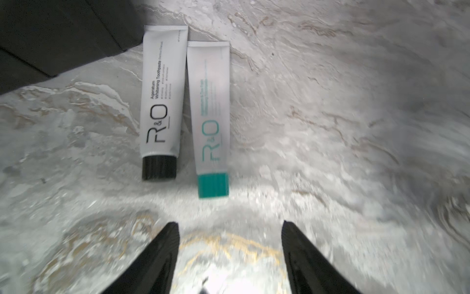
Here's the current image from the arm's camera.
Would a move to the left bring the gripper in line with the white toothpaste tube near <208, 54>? Yes
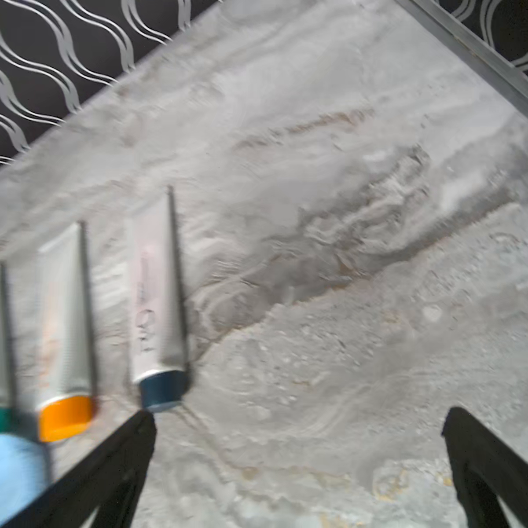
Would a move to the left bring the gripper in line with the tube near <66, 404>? Yes
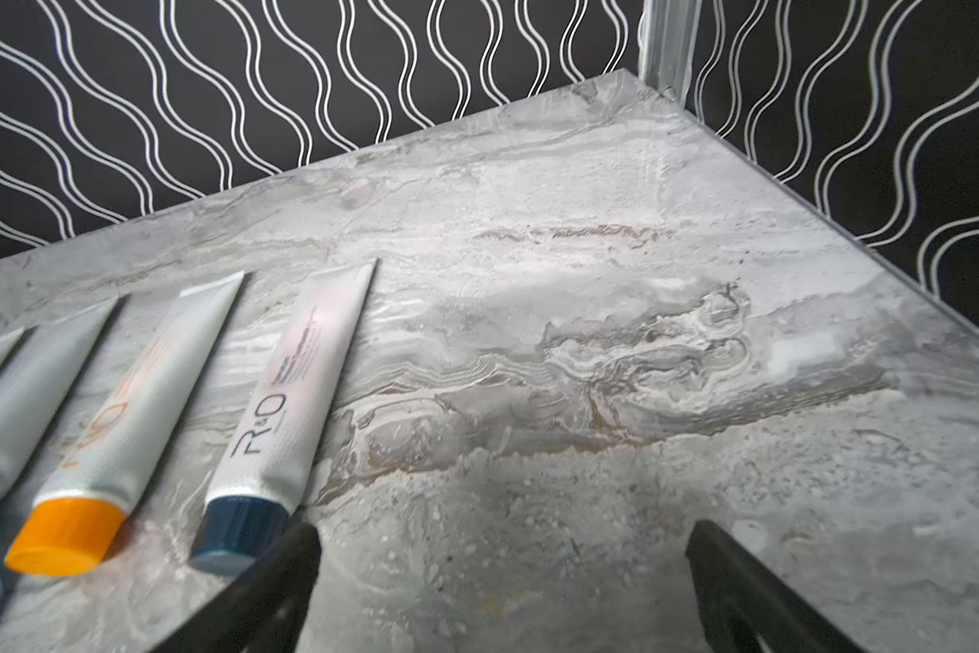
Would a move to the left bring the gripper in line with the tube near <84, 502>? Yes
